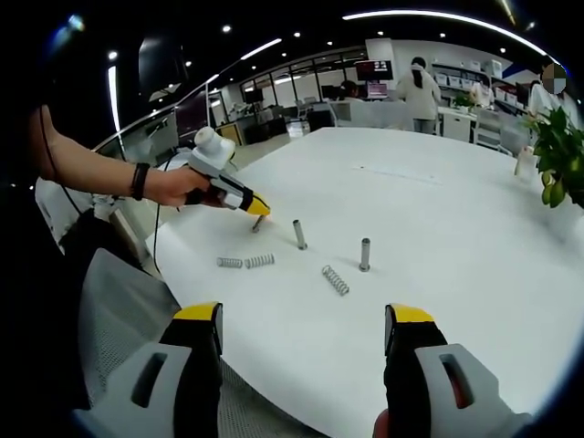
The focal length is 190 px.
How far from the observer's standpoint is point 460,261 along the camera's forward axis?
0.760 feet

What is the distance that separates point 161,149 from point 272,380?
6.52 meters

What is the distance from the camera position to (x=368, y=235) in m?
0.33

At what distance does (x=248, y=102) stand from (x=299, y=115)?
5.089 ft

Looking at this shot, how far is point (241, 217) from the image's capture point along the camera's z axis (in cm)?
46.3

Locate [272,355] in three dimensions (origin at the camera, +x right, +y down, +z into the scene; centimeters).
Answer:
(-3.4, 16.4, 19.8)

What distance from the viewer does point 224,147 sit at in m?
0.29

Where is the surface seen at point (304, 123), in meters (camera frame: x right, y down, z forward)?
(0.131, -2.854, 5.028)

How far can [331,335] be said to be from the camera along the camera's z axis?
207mm

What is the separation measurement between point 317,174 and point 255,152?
369.3 centimetres

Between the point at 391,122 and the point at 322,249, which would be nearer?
the point at 322,249

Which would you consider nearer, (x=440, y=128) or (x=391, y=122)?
(x=391, y=122)

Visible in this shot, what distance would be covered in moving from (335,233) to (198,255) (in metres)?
0.29

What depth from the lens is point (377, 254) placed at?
0.29 meters

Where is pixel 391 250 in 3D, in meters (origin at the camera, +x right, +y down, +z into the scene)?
(0.150, 0.045, 0.292)

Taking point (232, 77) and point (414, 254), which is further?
point (232, 77)

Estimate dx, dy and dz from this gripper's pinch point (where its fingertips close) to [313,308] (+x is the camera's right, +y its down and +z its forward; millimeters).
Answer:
(14, 54, 118)

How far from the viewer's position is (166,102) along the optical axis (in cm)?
405.6

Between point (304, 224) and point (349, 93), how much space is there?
228.2 centimetres

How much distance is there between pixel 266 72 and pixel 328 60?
1944 millimetres

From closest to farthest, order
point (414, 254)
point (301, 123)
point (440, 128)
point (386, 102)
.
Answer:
point (414, 254) → point (386, 102) → point (440, 128) → point (301, 123)

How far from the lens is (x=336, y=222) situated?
379mm

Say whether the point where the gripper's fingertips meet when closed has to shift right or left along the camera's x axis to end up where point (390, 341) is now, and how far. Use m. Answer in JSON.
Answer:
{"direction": "right", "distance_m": 0.036}

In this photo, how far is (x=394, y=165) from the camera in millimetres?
539

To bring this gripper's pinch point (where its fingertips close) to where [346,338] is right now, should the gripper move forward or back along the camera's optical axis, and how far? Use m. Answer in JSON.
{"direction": "forward", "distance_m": 0.074}

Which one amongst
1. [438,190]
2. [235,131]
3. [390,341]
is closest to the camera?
[390,341]

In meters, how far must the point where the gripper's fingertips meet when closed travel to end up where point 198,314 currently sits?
0.08
